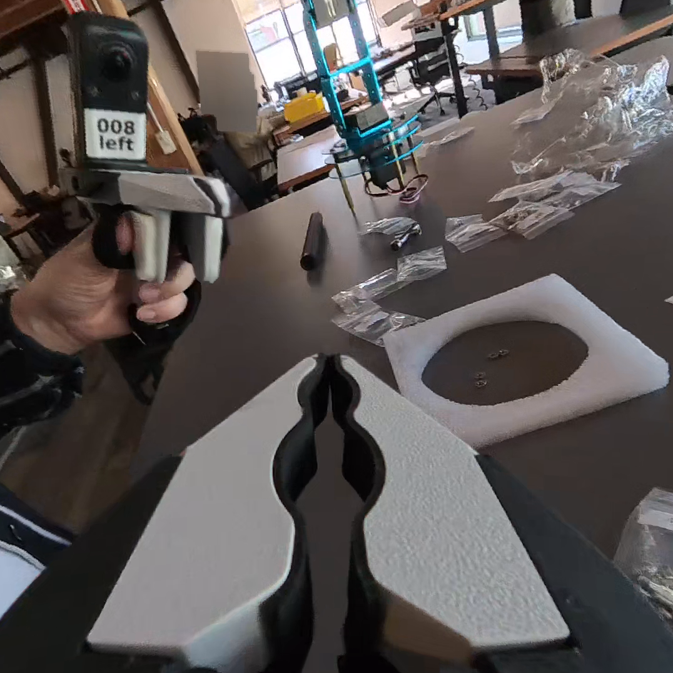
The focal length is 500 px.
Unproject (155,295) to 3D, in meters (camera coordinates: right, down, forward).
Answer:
(-0.116, -0.023, 0.331)

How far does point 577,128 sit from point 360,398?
0.528 metres

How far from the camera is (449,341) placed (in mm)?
323

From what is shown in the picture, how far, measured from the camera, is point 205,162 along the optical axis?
4.771m

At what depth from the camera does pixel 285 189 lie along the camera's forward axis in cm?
269.7

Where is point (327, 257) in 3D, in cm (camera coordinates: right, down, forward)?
(-0.9, -7.8, 54.7)

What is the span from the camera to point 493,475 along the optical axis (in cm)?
8.8

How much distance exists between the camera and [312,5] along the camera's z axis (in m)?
0.572

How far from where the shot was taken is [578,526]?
18.2 cm

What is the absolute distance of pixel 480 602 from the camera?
0.065m

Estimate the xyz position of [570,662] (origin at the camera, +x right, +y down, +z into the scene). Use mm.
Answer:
(29, 40, 57)

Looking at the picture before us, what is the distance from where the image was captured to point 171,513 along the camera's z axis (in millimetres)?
80

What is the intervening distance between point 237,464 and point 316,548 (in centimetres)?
14.5

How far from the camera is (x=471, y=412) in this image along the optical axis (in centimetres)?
24.1
